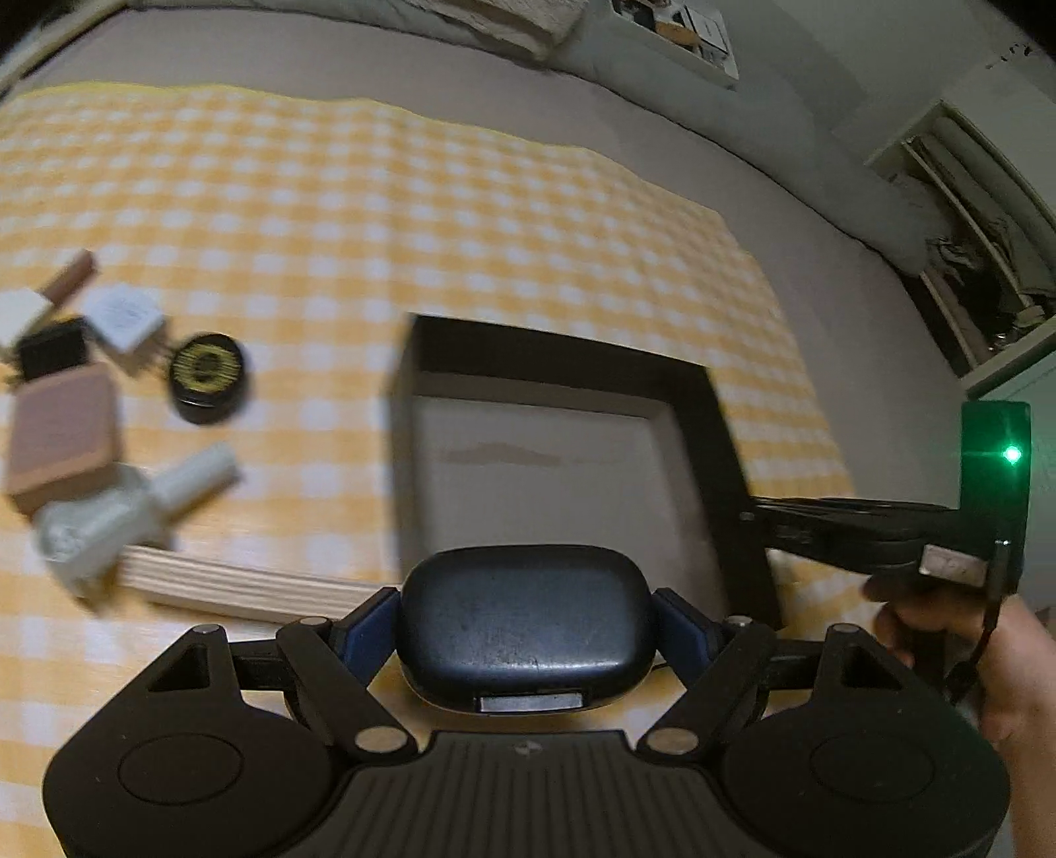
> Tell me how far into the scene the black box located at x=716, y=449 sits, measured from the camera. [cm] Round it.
About 29 centimeters from the camera.
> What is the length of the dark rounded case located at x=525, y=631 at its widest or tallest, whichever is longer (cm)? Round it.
Around 7 centimeters, longest side.
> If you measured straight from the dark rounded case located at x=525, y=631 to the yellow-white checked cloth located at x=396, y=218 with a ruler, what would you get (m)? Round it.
Around 0.34 meters, point to point.
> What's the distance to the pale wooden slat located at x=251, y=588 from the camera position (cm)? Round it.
The camera is 17 centimeters from the pale wooden slat located at x=251, y=588.
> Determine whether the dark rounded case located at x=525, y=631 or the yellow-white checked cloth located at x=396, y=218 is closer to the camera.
The dark rounded case is in front.
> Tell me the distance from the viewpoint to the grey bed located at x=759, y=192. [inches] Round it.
Around 31 inches.
